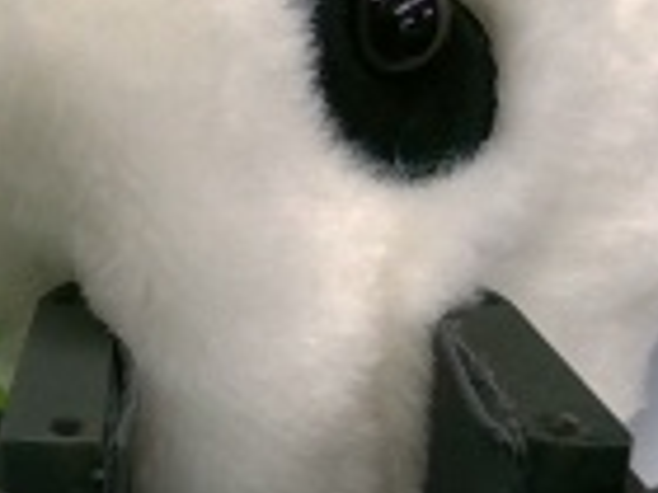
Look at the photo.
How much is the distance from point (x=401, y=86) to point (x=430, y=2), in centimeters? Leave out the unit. 0.7
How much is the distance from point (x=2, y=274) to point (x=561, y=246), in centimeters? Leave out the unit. 5.3
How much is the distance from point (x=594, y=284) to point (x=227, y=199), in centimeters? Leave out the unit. 3.6
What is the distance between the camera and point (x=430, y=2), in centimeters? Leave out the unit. 9.0
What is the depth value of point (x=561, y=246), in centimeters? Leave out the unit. 9.9
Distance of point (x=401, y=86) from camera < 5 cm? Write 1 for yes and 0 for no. 0
